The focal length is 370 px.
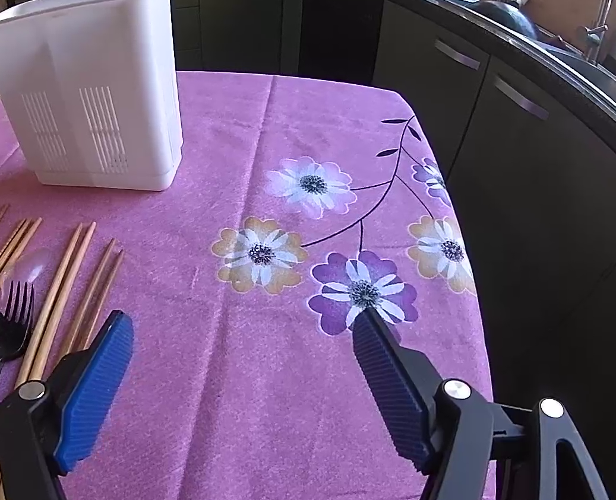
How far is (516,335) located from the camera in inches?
24.24

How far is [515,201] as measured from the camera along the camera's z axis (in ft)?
1.909

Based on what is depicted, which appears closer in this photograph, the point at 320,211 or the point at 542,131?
the point at 320,211

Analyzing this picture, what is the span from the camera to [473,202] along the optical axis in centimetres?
69.8

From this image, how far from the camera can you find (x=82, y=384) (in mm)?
69

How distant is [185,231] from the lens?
24.4 cm

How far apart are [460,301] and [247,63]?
5.820 feet

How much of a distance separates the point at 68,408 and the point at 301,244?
0.198 m

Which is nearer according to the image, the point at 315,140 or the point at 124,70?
the point at 124,70

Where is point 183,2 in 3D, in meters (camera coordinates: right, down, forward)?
(-0.510, -1.115, 1.299)

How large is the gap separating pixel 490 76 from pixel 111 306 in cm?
67.9

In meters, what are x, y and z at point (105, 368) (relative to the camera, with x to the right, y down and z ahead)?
(-0.052, 0.033, 0.082)

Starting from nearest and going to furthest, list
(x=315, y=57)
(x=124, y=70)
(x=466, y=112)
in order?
(x=124, y=70) < (x=466, y=112) < (x=315, y=57)

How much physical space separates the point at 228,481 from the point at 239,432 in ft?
0.087

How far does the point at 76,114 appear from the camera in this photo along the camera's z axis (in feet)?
0.666

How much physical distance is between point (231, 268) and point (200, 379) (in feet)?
0.250

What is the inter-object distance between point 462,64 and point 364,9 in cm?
43.3

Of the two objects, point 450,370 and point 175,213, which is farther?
point 175,213

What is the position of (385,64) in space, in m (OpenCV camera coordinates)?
(0.227, -0.486, 0.876)

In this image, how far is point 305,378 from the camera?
0.623 feet

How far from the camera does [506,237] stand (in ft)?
2.034

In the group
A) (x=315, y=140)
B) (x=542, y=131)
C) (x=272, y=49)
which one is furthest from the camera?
(x=272, y=49)

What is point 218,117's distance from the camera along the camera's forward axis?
1.139 feet
